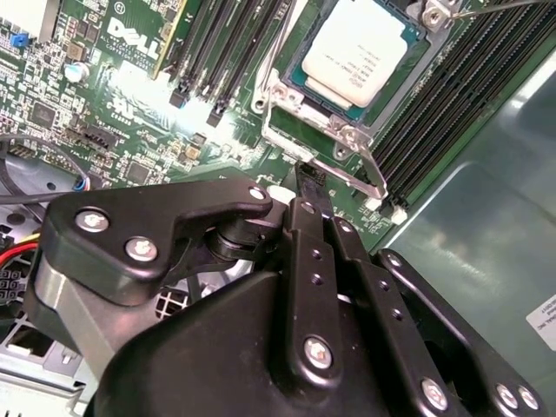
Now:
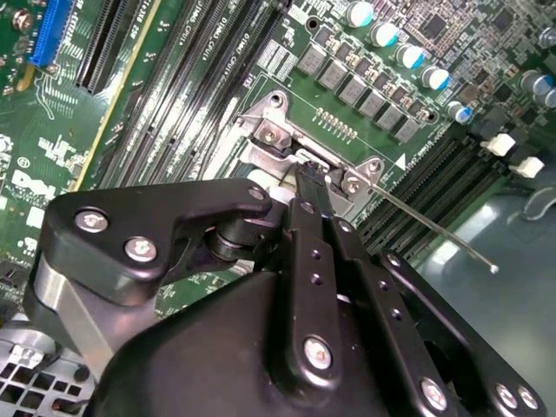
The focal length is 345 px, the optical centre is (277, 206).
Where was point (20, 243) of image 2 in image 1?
[109, 105]
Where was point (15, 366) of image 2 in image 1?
hidden
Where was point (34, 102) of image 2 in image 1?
out of view
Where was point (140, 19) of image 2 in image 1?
out of view
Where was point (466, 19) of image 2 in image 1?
out of view
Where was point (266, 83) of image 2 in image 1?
out of view
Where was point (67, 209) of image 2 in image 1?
on the gripper
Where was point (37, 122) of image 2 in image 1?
out of view
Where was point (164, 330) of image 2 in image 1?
on the gripper
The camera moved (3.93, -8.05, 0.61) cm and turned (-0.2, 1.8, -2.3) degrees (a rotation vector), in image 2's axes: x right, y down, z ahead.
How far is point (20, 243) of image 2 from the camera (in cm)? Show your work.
Same point in image 1: (109, 105)
Lens distortion: small
With the camera's turn undone = (109, 105) rotated by (0.2, -1.8, 2.3) degrees = (100, 95)
Shift in y = 95 - 243 = -148 px
Pixels from centre = 95 - 206 = -111 px
Depth = (focal length * move down - pixels from centre * move ahead) / shift = (345 * (-8.05) - (-111) * 0.61) / (-148) = (-2777.25 - (-67.71)) / (-148) = -2709.54 / (-148) = 18.3 cm
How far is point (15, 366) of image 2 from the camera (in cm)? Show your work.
Same point in image 1: hidden, so can't triangulate
Depth by eye ≈ 23.7 cm
